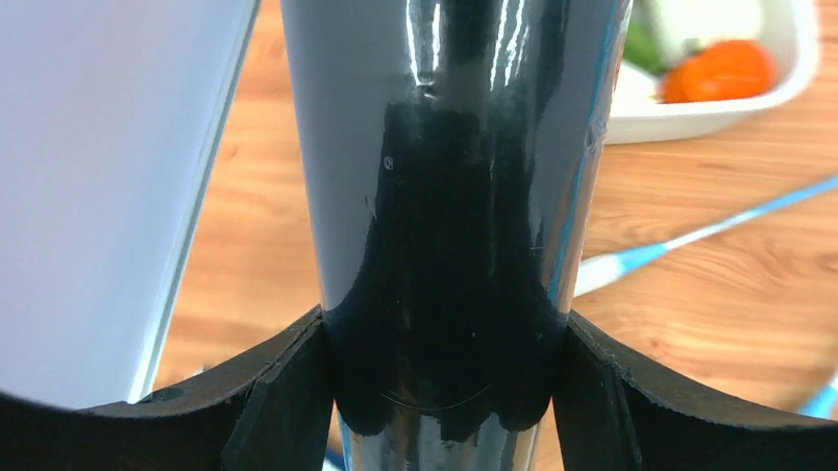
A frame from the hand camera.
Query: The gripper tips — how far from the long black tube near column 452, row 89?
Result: 3.7 in
